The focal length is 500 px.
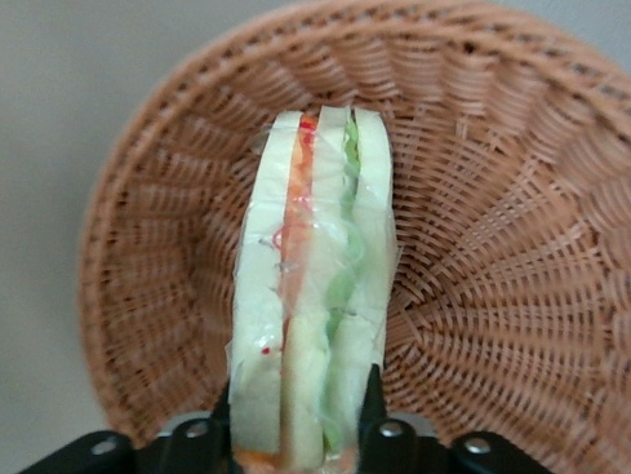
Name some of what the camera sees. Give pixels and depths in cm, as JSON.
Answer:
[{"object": "sandwich", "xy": [310, 311], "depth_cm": 14.2}, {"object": "basket", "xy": [550, 301], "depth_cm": 23.3}]

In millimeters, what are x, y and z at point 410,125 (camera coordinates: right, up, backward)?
(46, 53, -235)

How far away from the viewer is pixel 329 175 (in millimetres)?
156

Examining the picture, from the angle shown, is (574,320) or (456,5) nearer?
(456,5)

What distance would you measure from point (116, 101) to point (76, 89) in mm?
27

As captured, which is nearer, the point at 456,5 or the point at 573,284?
the point at 456,5

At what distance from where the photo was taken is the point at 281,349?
0.455 feet

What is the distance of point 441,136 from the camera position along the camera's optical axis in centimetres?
23.2

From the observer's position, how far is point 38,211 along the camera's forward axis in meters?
0.325

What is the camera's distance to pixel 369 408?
13.0 cm

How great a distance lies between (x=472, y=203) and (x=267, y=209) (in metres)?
0.123

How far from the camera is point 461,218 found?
24.0 centimetres

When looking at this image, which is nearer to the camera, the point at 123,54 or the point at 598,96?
the point at 598,96

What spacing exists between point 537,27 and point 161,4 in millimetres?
198

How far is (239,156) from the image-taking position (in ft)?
0.853

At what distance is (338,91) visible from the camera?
0.762 feet

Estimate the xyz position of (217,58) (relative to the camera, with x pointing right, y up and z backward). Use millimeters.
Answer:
(-40, 74, -208)

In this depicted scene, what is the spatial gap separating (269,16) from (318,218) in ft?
0.318
